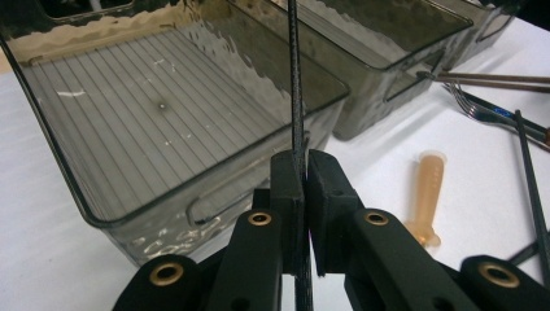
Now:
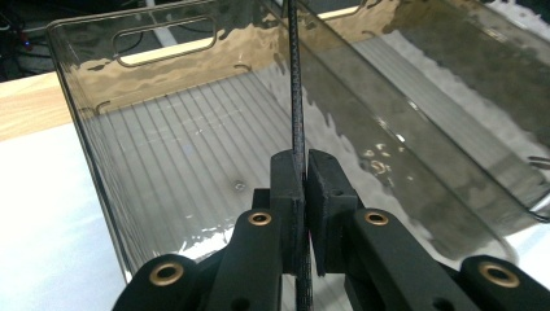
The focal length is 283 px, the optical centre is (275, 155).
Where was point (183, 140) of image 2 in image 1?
[112, 80]
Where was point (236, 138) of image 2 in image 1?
[161, 75]
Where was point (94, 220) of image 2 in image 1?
[28, 139]
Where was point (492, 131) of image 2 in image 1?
[386, 58]
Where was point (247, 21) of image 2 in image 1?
out of view
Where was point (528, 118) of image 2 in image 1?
[406, 38]
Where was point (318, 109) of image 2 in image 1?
[224, 38]
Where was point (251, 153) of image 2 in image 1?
[174, 84]
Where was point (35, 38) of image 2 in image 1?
out of view
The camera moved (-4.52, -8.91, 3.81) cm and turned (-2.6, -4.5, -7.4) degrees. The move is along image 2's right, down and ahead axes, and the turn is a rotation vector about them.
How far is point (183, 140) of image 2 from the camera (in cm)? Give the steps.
In image 1: (112, 80)
Lens distortion: small
Without the rotation = (112, 80) rotated by (2.6, 4.5, 7.4) degrees = (150, 51)
Disparity in y = 51 - 140 = -89 px
Pixels from centre = 51 - 155 = -104 px
Depth = (focal length × move down - pixels from centre × move ahead) / disparity = (283 × (-8.91) - (-104) × 3.81) / (-89) = (-2521.53 - (-396.24)) / (-89) = -2125.29 / (-89) = 23.9 cm
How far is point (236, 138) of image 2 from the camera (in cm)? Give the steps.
In image 1: (161, 75)
Lens distortion: small
Without the rotation = (161, 75) rotated by (2.6, 4.5, 7.4) degrees = (196, 51)
Disparity in y = 51 - 138 = -87 px
Pixels from centre = 51 - 155 = -104 px
Depth = (focal length × move down - pixels from centre × move ahead) / disparity = (283 × (-8.91) - (-104) × 3.81) / (-87) = (-2521.53 - (-396.24)) / (-87) = -2125.29 / (-87) = 24.4 cm
